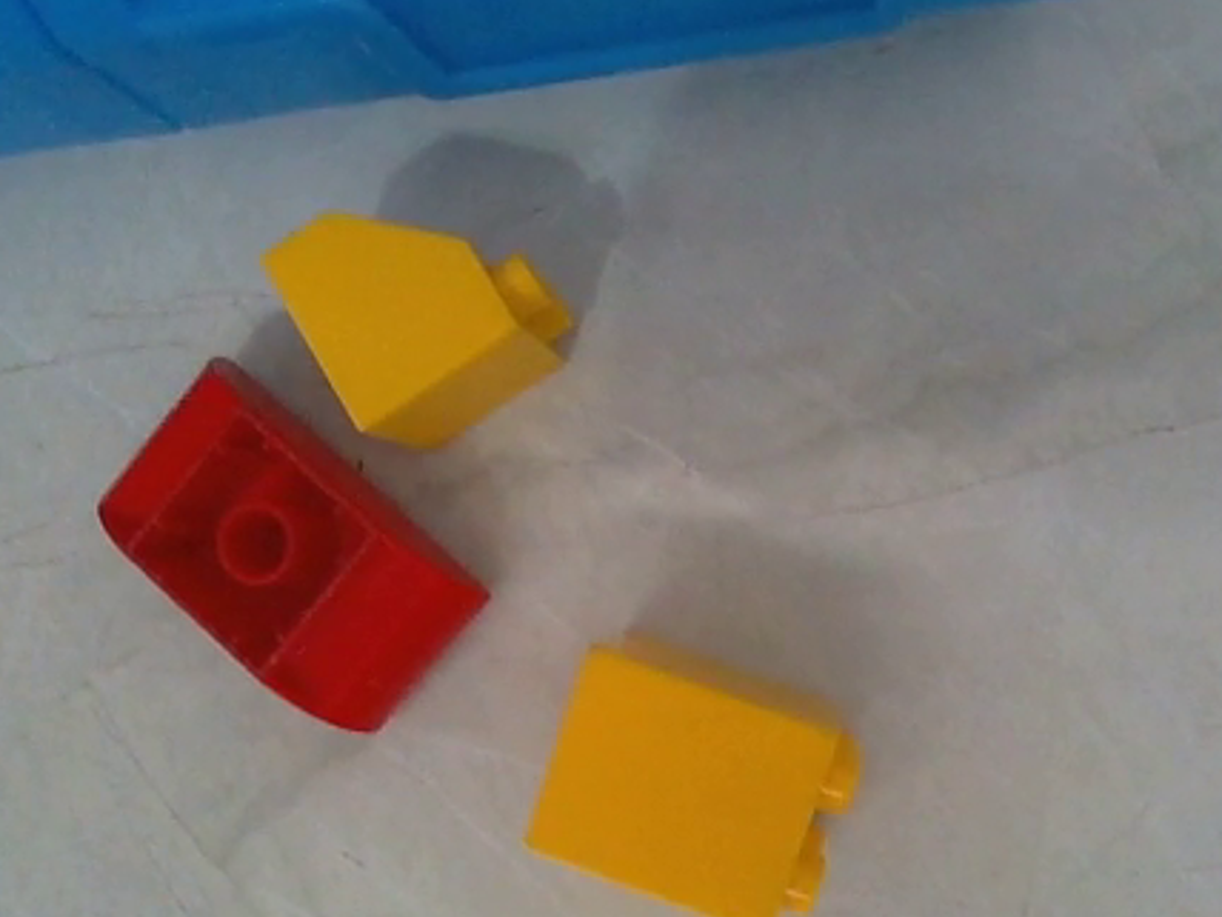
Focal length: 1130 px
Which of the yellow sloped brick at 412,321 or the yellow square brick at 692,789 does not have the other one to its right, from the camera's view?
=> the yellow square brick
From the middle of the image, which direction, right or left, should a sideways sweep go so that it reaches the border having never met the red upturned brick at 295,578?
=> right
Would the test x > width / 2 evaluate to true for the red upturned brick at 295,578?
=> no
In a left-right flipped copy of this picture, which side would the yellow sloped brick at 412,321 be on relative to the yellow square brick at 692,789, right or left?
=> right
